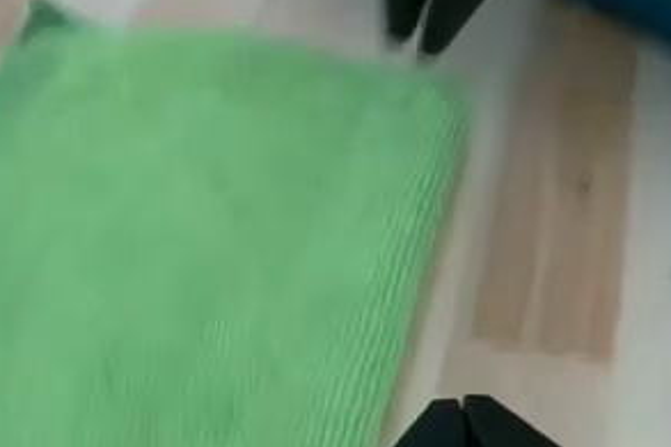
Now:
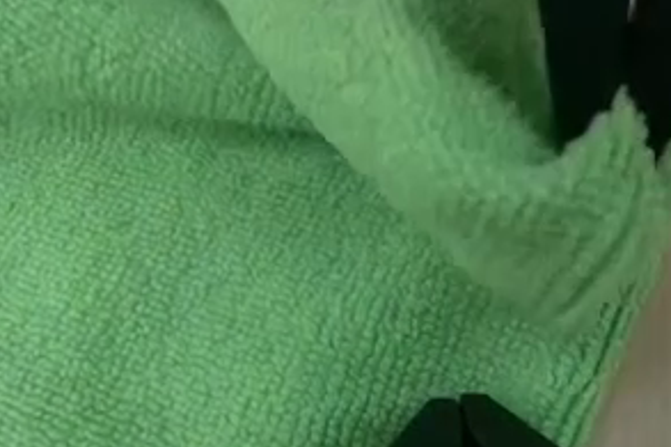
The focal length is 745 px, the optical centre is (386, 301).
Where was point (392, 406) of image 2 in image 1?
out of view
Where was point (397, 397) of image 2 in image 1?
out of view
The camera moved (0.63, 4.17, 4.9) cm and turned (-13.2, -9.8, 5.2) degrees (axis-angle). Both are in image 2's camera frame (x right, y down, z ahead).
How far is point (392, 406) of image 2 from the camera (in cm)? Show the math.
Match in image 1: out of view, so can't triangulate
Depth by eye ~ 11.1 cm
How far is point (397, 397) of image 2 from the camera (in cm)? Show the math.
Match in image 1: out of view, so can't triangulate
Depth by eye ~ 11.2 cm
